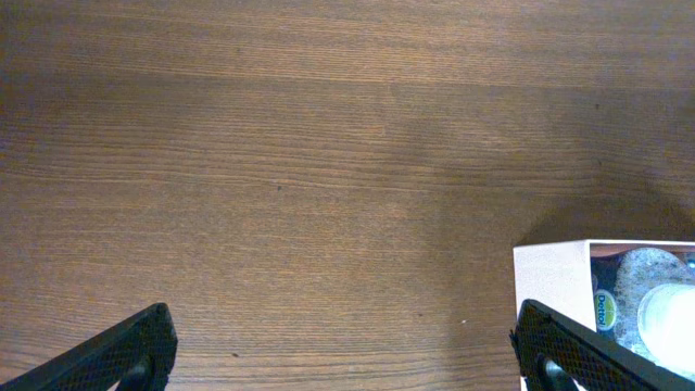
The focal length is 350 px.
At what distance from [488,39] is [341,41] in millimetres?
146

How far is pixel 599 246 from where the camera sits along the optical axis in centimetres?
21.3

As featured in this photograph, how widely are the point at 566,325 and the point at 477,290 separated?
0.235 metres

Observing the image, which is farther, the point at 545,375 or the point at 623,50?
the point at 623,50

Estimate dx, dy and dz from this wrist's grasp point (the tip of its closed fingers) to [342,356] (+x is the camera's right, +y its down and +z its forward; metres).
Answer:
(-0.004, 0.096, 0.190)

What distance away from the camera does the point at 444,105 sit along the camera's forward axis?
333 mm

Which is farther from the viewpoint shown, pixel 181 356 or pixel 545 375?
pixel 181 356

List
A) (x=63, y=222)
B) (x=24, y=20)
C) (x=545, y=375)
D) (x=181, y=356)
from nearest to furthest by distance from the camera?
1. (x=545, y=375)
2. (x=181, y=356)
3. (x=63, y=222)
4. (x=24, y=20)

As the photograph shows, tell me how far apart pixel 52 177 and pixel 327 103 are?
256mm

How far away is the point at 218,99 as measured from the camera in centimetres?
33.0

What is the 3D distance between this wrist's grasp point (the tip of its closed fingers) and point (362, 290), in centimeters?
20.6

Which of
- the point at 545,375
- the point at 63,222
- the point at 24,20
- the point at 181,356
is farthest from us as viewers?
the point at 24,20

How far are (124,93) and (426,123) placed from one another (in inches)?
11.25

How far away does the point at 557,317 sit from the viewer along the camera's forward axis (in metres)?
0.080

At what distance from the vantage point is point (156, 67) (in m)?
0.336

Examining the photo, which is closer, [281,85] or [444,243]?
[444,243]

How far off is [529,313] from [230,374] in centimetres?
26.3

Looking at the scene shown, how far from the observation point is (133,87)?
332mm

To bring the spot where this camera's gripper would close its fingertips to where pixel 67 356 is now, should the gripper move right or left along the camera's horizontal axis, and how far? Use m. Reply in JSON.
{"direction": "left", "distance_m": 0.052}

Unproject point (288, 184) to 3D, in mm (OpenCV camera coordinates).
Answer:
(-53, -11, 314)

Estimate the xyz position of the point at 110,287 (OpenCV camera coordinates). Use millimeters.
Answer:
(-200, 76, 293)

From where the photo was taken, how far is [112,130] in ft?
1.057

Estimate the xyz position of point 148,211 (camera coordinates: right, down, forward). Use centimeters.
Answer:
(-17.5, 1.3, 30.7)

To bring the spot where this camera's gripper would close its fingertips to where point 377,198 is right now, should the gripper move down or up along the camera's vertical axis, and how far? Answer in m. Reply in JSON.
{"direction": "up", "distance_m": 0.032}

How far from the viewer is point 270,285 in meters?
0.296

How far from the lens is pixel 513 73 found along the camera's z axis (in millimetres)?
341

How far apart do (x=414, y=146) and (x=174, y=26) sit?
0.264 m
